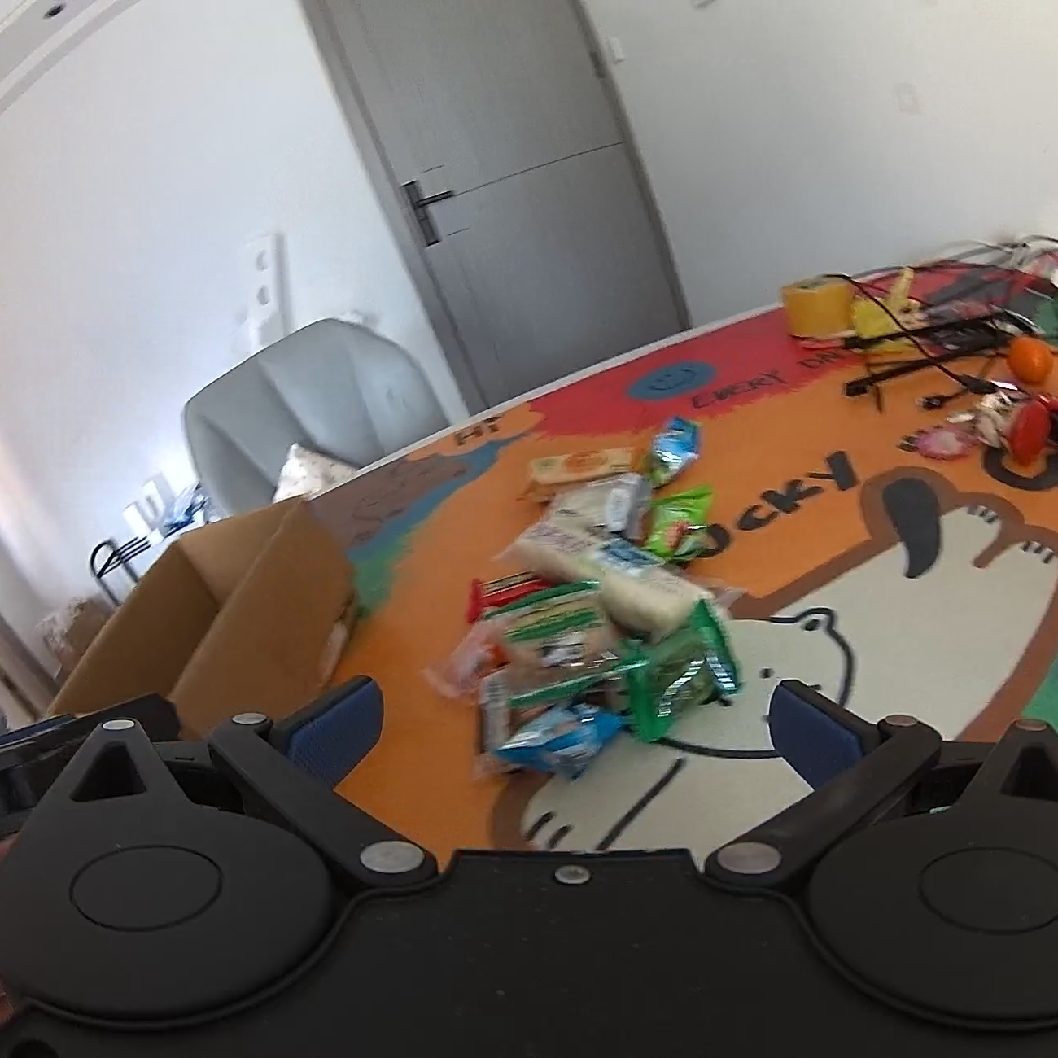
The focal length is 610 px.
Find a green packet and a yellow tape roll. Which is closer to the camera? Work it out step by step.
Green packet: pixel (692, 666), depth ≈ 26.6 cm
Yellow tape roll: pixel (819, 303), depth ≈ 56.0 cm
Compare the depths: 26.6 < 56.0
Closer: green packet
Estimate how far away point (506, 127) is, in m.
1.66
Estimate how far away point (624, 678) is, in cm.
26.7
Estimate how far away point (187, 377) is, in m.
1.79
